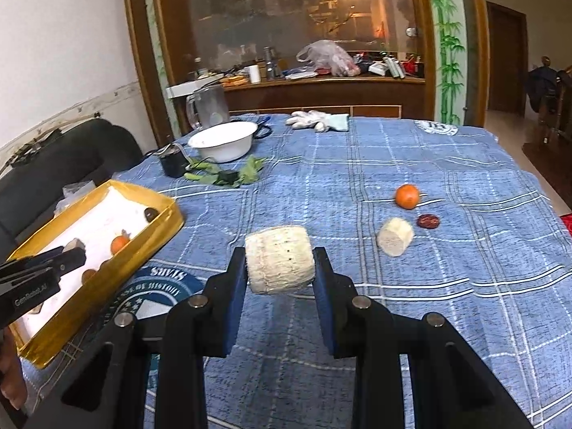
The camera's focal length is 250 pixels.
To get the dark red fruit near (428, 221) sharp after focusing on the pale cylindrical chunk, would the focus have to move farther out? yes
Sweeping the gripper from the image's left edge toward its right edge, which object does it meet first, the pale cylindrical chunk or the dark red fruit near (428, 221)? the pale cylindrical chunk
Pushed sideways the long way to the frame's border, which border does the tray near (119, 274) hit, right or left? right
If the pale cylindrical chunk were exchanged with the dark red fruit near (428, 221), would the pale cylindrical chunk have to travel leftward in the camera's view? no
